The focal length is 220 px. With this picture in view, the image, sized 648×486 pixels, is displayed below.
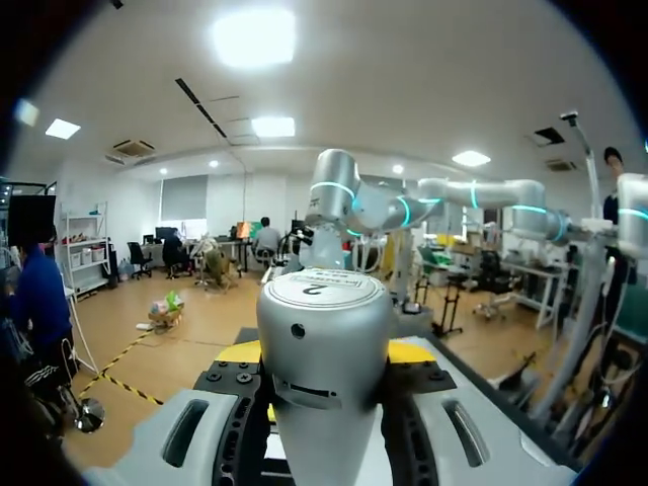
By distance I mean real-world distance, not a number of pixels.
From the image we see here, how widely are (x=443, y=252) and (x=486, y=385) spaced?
440.5 centimetres

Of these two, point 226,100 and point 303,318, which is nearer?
point 303,318

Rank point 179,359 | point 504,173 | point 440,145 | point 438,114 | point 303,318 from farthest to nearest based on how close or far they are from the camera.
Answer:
point 504,173 → point 440,145 → point 438,114 → point 179,359 → point 303,318

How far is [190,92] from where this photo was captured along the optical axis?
1.475m

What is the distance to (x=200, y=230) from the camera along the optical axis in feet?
14.910

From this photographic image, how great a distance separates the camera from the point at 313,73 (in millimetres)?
1558

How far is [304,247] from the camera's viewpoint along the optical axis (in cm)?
40.3

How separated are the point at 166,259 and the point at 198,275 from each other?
0.943 meters

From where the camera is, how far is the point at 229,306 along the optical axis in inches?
108.38

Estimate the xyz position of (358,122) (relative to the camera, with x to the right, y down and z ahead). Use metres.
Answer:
(0.423, -1.838, 2.649)

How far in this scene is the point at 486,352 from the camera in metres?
1.504

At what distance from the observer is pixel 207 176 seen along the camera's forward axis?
447.7cm

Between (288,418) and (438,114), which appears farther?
(438,114)

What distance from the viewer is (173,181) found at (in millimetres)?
4230

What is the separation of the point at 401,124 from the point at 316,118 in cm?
121.8

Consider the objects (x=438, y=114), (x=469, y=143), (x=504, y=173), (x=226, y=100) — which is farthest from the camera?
(x=504, y=173)

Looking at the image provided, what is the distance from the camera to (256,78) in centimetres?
153.9

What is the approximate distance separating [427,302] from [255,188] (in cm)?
432.4

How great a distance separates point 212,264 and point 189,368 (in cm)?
224.7

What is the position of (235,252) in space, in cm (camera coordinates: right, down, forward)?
(-216.5, 4.4, 462.8)

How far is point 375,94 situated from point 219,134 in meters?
2.415

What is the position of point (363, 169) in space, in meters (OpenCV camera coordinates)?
(0.814, -1.902, 4.737)

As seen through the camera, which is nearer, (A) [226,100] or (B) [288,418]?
(B) [288,418]
